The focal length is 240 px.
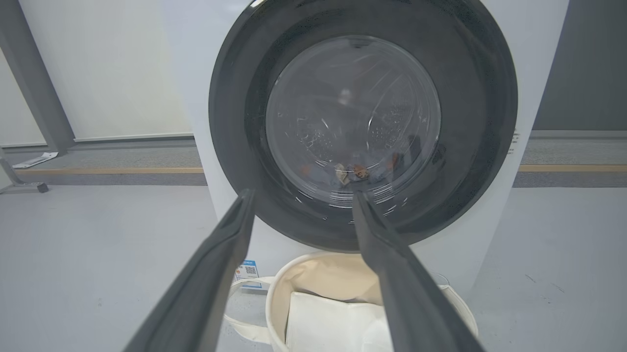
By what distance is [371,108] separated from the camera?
42.9 centimetres

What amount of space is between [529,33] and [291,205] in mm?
466

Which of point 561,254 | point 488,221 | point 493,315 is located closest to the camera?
point 488,221

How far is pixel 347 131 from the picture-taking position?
1.536 feet

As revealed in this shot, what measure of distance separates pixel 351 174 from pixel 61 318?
948 mm

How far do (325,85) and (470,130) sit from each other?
0.24 m

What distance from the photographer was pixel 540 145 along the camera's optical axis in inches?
48.29

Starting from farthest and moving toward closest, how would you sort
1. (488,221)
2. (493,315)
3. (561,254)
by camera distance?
(561,254), (493,315), (488,221)

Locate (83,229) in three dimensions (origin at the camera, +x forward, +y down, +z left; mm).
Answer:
(1053, 185, 1062)

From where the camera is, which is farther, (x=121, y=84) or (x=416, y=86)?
(x=121, y=84)

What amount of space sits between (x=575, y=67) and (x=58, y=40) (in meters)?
2.98

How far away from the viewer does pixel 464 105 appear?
0.35m

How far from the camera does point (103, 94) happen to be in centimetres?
155.6

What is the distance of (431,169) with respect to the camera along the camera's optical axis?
0.43 meters

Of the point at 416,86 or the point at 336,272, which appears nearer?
the point at 416,86

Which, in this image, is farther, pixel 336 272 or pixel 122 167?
pixel 122 167

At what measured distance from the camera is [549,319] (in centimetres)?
57.7

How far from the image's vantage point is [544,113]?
1240 millimetres

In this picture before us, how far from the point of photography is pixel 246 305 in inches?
26.78

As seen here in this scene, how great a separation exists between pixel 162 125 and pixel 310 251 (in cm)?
162.0

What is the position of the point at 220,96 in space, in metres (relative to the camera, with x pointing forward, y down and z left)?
(0.388, -0.152, 0.153)

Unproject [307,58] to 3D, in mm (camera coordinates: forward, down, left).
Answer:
(385, -211, 11)

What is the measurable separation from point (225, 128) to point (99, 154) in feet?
6.05
